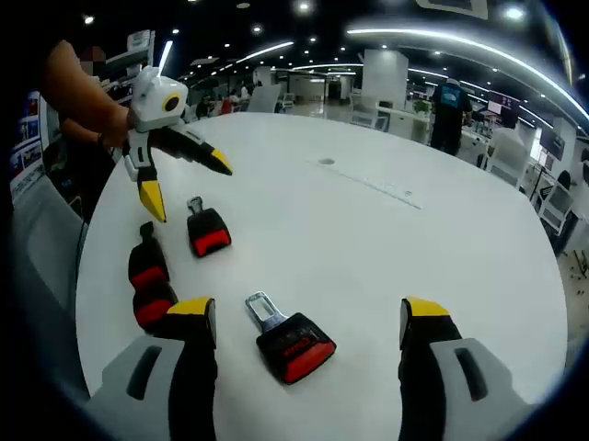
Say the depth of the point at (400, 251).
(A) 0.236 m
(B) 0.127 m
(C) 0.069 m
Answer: A
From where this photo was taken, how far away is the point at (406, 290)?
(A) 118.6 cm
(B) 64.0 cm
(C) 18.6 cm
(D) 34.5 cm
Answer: C
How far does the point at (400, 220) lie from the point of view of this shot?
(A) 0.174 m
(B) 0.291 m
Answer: B
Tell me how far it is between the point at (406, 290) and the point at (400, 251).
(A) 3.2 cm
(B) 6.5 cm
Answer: B
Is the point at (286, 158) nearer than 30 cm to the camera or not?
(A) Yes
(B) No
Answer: B
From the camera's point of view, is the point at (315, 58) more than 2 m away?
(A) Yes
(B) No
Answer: A
